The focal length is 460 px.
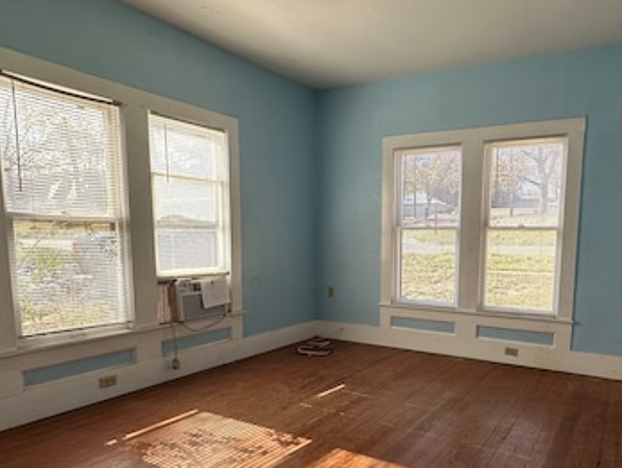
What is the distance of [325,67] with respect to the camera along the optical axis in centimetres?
478

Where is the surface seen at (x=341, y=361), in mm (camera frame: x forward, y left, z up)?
(4386, -321, -1272)

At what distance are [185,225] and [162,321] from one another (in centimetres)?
85

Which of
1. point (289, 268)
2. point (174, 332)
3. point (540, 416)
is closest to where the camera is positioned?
point (540, 416)

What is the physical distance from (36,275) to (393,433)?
2.50 meters

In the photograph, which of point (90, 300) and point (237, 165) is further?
point (237, 165)

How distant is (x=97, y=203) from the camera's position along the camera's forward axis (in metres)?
3.59

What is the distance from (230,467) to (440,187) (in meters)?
3.37

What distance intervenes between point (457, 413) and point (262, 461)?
139 cm

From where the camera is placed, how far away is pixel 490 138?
4289 millimetres

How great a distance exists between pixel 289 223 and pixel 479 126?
2.22m

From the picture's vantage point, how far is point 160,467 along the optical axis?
2.45 metres

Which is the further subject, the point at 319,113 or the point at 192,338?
the point at 319,113

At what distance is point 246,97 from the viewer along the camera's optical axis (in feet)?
15.5

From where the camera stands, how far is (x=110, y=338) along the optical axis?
355cm

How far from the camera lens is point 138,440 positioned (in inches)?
110

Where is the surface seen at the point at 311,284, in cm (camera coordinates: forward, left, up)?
(548, -4, -63)

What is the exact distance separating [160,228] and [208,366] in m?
1.29

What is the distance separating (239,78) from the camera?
4653 mm

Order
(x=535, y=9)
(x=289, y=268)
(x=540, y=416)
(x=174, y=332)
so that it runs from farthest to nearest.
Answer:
(x=289, y=268), (x=174, y=332), (x=535, y=9), (x=540, y=416)

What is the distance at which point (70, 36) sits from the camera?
352 cm

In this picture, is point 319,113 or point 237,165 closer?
point 237,165

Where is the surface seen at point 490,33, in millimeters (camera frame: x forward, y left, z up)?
(3729, -1467, 1583)
